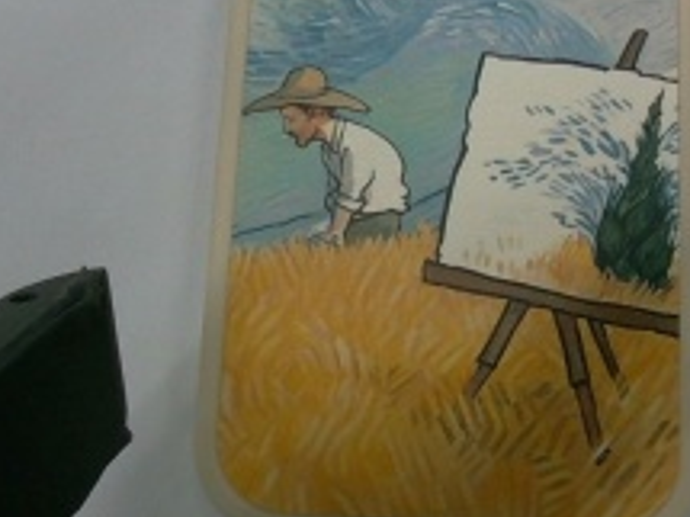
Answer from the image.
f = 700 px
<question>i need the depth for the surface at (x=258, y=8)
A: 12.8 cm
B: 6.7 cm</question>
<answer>A</answer>
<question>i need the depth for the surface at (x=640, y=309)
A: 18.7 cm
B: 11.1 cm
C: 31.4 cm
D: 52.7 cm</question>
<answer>B</answer>
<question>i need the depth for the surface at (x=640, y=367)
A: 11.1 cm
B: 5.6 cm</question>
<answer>A</answer>
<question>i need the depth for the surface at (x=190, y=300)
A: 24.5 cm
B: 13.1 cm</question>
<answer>B</answer>
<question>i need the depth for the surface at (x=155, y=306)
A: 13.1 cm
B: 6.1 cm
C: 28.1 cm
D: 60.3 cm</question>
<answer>A</answer>
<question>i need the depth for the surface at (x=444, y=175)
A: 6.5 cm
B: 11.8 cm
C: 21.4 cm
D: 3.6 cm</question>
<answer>B</answer>
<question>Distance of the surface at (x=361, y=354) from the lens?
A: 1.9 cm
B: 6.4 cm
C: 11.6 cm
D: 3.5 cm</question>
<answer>C</answer>
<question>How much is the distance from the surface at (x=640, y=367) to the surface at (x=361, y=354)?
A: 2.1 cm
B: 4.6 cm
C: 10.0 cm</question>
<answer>B</answer>
